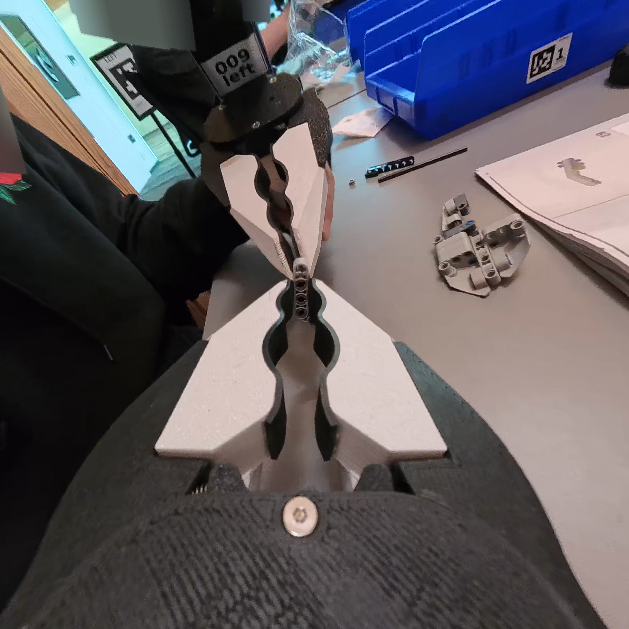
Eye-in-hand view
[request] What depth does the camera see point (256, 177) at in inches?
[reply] roughly 7.1 in
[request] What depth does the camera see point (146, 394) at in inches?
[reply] roughly 2.9 in
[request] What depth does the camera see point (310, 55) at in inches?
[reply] roughly 29.3 in
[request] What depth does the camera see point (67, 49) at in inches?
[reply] roughly 133.3 in
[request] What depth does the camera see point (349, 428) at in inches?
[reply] roughly 2.7 in
